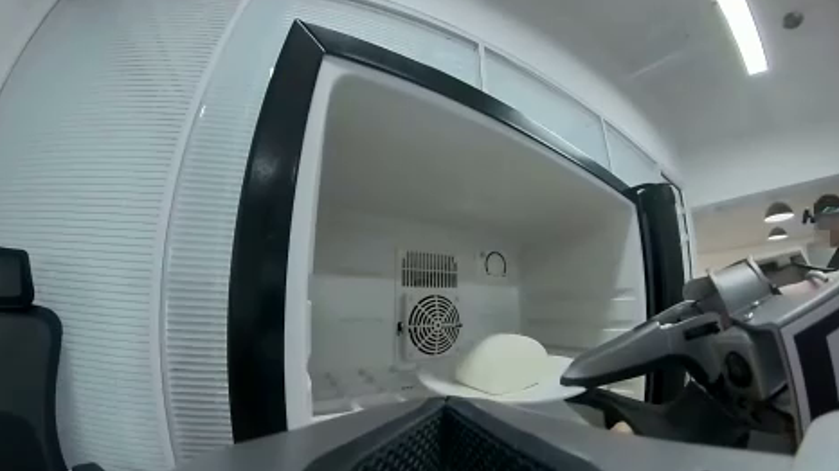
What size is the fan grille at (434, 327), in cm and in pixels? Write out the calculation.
Actual size ≈ 8.1 cm
Edge pixels: (434, 293), (434, 355)
Apparent size = 355 − 293 = 62 px
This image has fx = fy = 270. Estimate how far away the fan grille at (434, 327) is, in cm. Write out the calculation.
Depth = focal length × actual size ÷ apparent size = 270 × 8.1 ÷ 62 = 35.3 cm
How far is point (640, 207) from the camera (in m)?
0.298
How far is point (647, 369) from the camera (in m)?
0.140
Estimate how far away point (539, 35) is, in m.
1.427
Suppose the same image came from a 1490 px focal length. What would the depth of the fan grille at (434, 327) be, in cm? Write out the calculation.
Depth = focal length × actual size ÷ apparent size = 1490 × 8.1 ÷ 62 = 194.7 cm
